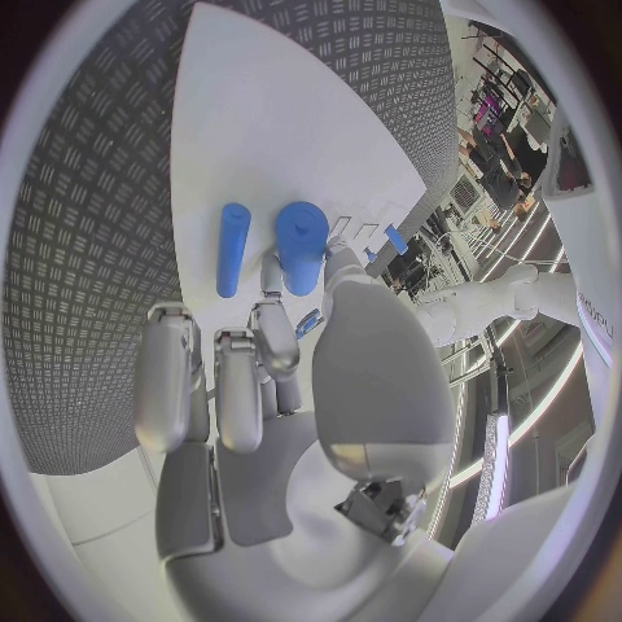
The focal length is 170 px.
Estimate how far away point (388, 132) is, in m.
0.10
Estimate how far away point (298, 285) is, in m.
0.13
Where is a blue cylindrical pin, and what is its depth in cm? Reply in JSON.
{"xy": [233, 219], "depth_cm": 7.1}
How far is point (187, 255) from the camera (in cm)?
8.0
